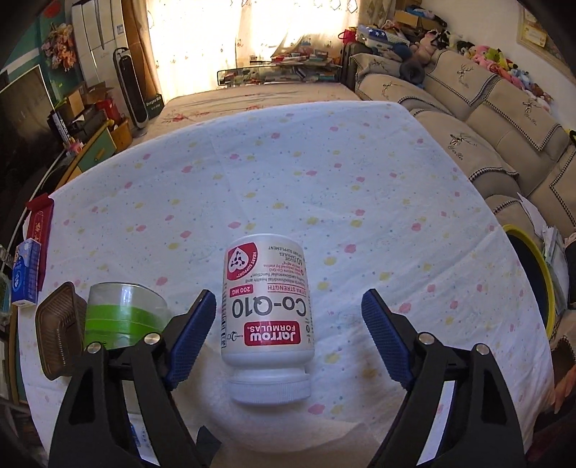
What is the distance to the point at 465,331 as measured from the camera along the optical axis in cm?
11.7

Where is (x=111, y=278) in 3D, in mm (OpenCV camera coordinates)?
(-142, 33, 137)

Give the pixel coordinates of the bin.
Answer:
(532, 273)

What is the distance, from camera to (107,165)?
18.7 centimetres

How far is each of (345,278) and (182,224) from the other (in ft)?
0.431

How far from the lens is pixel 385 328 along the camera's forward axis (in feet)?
0.275

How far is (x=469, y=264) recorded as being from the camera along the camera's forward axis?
0.487 ft

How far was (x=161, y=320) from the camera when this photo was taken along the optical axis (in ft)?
0.322

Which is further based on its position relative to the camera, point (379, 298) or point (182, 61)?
point (182, 61)

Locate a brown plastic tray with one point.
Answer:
[59,331]

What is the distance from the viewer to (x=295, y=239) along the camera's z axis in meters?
0.161

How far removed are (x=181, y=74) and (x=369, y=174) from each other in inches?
104.31

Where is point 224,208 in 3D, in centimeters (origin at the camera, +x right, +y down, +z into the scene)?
(-5.0, -2.4, 17.5)

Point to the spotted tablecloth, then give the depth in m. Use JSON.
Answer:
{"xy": [324, 179], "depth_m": 0.194}

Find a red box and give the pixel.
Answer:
(39, 223)

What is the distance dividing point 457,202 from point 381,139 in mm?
115

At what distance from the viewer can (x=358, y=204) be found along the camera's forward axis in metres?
0.180

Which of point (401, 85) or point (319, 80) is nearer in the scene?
point (401, 85)

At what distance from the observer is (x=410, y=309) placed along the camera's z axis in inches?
5.16

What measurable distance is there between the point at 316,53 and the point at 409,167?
2488mm

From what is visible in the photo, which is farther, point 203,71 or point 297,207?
point 203,71

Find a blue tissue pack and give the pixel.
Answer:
[25,273]
